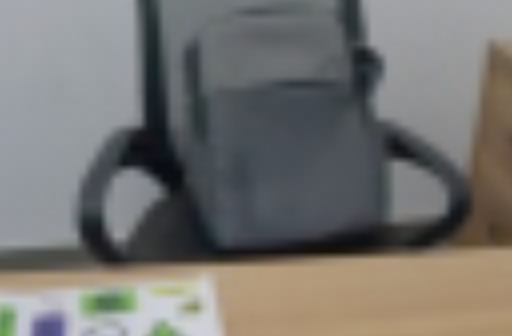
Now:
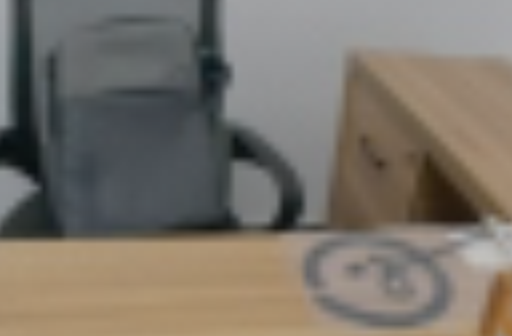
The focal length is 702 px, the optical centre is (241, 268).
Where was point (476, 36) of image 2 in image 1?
out of view
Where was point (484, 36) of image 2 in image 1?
out of view
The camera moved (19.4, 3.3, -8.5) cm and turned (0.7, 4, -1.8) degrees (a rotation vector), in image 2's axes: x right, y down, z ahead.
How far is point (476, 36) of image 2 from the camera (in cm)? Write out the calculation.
Match in image 1: out of view, so can't triangulate
Depth ≈ 179.5 cm
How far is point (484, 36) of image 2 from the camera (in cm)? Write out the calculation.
Match in image 1: out of view, so can't triangulate
Depth ≈ 175.8 cm
